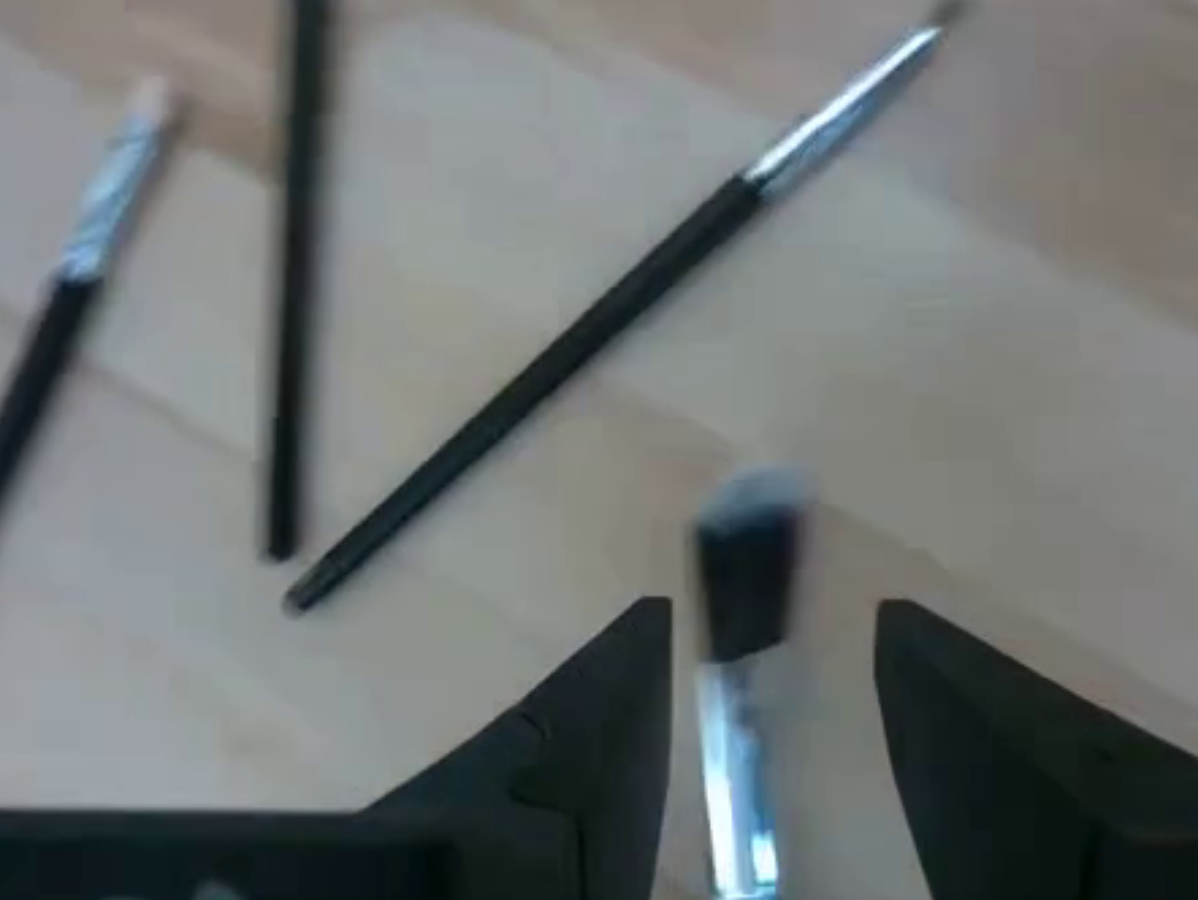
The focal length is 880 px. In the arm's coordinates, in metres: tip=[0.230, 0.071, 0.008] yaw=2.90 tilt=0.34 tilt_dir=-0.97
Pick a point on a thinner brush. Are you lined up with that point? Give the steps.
Thinner brush: pixel (136, 145)
Where the gripper would land: (805, 573)
Gap right in the picture ≈ -0.121 m
Gap up in the picture ≈ 0.070 m
Picture right, in the arm's axes = (cos(yaw), sin(yaw)) = (cos(2.90), sin(2.90)) = (-0.971, 0.239)
Picture up, in the arm's axes = (-sin(yaw), cos(yaw)) = (-0.239, -0.971)
Move = gap right · picture right + gap up · picture up = -0.121 · (-0.971, 0.239) + 0.070 · (-0.239, -0.971) = (0.101, -0.097) m
New position = tip + move = (0.230, 0.071) + (0.101, -0.097) = (0.331, -0.026) m
Length of the move = √(0.101² + (-0.097)²) = 0.140 m
Lined up (within 0.02 m)? 0.140 ≥ 0.02, so no
